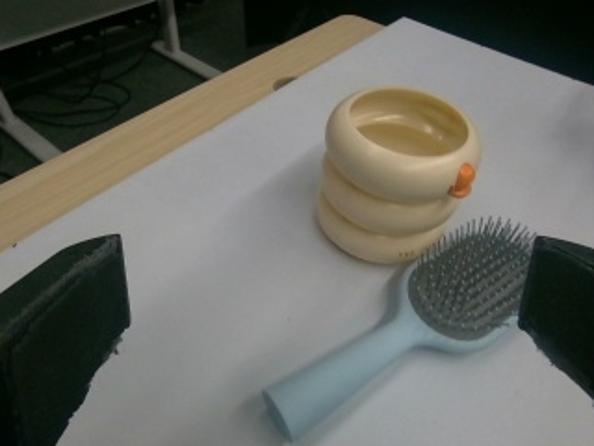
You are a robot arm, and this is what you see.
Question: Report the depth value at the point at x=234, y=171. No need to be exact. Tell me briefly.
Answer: 0.37 m.

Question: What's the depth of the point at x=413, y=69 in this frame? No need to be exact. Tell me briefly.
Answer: About 0.52 m from the camera.

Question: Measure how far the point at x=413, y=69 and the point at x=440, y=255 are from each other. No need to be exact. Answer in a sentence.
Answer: My estimate is 0.32 m.

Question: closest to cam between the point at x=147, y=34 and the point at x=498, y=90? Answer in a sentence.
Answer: I'd say the point at x=498, y=90.

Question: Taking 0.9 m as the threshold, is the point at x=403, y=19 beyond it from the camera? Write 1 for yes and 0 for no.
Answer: 0

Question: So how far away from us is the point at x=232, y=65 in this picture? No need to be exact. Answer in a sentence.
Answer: It's about 1.84 m away.

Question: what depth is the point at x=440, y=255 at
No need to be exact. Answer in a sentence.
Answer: Its depth is about 0.28 m.

